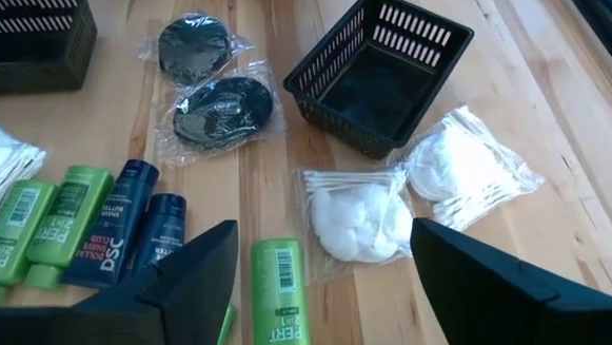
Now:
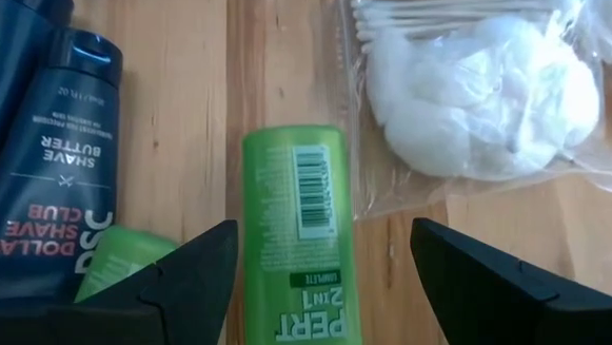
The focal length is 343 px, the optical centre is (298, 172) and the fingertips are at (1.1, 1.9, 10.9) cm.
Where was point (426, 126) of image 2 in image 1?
[337, 237]
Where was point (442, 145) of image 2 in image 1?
[345, 245]
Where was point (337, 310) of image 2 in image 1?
[297, 326]
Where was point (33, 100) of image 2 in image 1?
[149, 230]
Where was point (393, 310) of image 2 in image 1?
[328, 332]
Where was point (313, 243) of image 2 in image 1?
[285, 295]
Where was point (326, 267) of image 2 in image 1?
[291, 306]
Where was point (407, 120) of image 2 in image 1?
[329, 234]
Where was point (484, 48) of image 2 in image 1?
[361, 200]
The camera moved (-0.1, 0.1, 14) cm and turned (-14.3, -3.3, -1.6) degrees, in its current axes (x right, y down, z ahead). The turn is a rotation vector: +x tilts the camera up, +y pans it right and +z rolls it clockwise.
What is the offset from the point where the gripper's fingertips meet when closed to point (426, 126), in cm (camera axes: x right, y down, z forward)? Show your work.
In image 1: (337, 237)
Lens distortion: small
With the camera's turn undone = (337, 237) rotated by (14.3, 3.3, 1.6) degrees = (356, 152)
Disparity in x = 356 - 426 = -70 px
Pixels from centre = 356 - 298 = 58 px
Depth = (focal length × move right - pixels from centre × move ahead) / disparity = (343 × (-0.1) - 58 × 14) / (-70) = (-34.3 - 812) / (-70) = -846.3 / (-70) = 12.1 cm
Right of the camera = (x - centre x) × depth / focal length = (426 - 298) × 12.1 / 343 = 4.5 cm
Down from the camera = (y - centre y) × depth / focal length = (126 - 172) × 12.1 / 343 = -1.6 cm
Offset = (right, down, depth) - fingertips = (4.5, -1.6, 12.1) - (1.1, 1.9, 10.9) = (3.4, -3.5, 1.2) cm
Between the fingers? no
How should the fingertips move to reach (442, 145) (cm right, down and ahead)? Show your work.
In image 1: (345, 245)
Lens distortion: small
With the camera's turn undone = (345, 245) rotated by (14.3, 3.3, 1.6) degrees = (363, 160)
Disparity in x = 363 - 442 = -79 px
Pixels from centre = 363 - 298 = 65 px
Depth = (focal length × move right - pixels from centre × move ahead) / disparity = (343 × (-0.1) - 65 × 14) / (-79) = (-34.3 - 910) / (-79) = -944.3 / (-79) = 12.0 cm
Right of the camera = (x - centre x) × depth / focal length = (442 - 298) × 12.0 / 343 = 5.0 cm
Down from the camera = (y - centre y) × depth / focal length = (145 - 172) × 12.0 / 343 = -0.9 cm
Offset = (right, down, depth) - fingertips = (5.0, -0.9, 12.0) - (1.1, 1.9, 10.9) = (3.9, -2.8, 1.1) cm
Between the fingers? no
